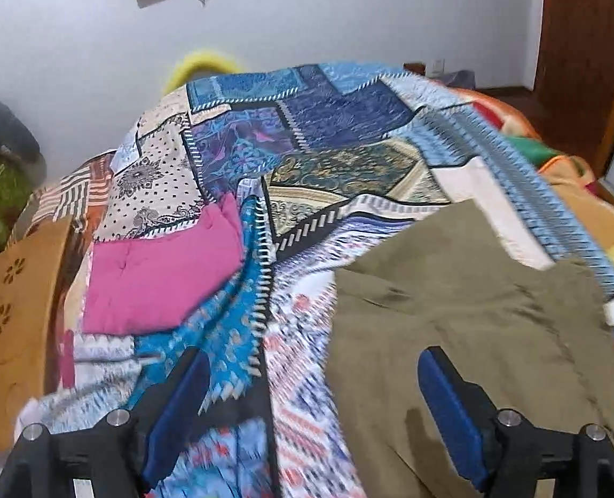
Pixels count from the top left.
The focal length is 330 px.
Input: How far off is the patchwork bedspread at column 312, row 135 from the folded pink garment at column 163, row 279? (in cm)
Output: 36.1 centimetres.
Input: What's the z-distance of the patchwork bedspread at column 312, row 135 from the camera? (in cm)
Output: 57.5 centimetres.
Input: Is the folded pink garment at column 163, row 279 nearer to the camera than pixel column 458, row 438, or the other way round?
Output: Pixel column 458, row 438.
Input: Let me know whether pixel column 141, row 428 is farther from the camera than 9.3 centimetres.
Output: No.
